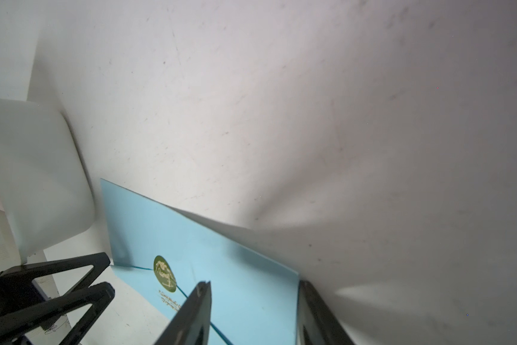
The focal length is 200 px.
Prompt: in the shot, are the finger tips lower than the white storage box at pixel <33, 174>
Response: yes

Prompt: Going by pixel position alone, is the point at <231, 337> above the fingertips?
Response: no

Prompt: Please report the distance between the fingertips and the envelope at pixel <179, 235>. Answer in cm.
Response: 7.3

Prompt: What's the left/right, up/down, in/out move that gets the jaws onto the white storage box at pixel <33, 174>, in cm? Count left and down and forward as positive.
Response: [+20.2, -0.8, +10.3]

